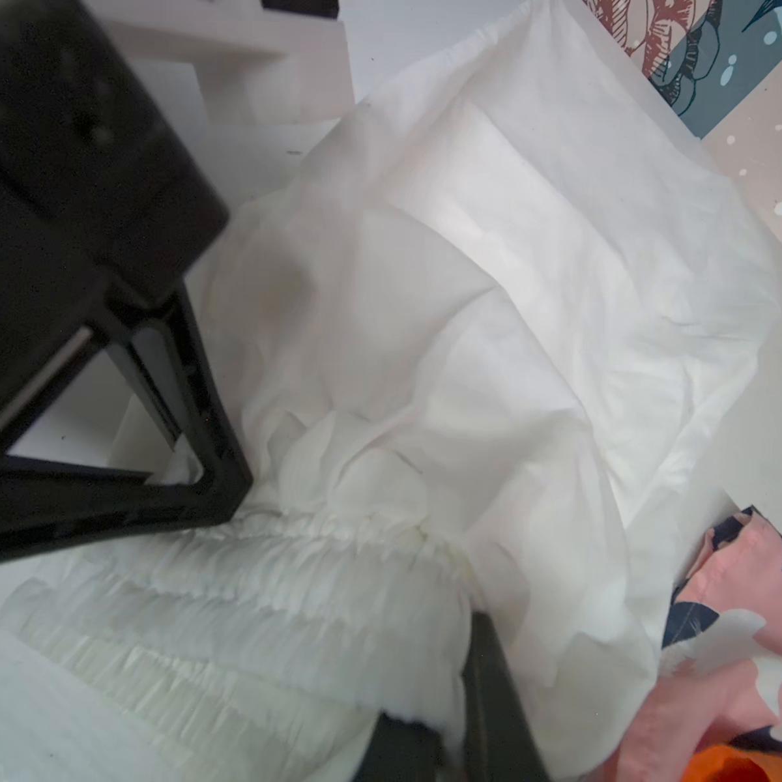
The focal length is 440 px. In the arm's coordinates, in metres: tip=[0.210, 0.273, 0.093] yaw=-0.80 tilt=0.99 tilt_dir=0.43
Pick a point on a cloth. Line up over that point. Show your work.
Cloth: at (779, 677)
Going straight down, the gripper lands at: (349, 624)
Error right in the picture ≈ 0.213 m
Error up in the picture ≈ -0.022 m
Picture right, in the arm's axes = (cos(yaw), sin(yaw)) = (cos(-0.80), sin(-0.80)) = (0.697, -0.717)
Picture up, in the arm's axes = (-sin(yaw), cos(yaw)) = (0.717, 0.697)
Move = error right × picture right + error up × picture up = 0.213 × (0.697, -0.717) + (-0.022) × (0.717, 0.697) = (0.133, -0.168) m
Goal = tip + move = (0.210, 0.273) + (0.133, -0.168) = (0.343, 0.105) m
Distance to move = √(0.133² + (-0.168)²) = 0.214 m
Lined up before moving (within 0.02 m)? 0.214 ≥ 0.02, so no
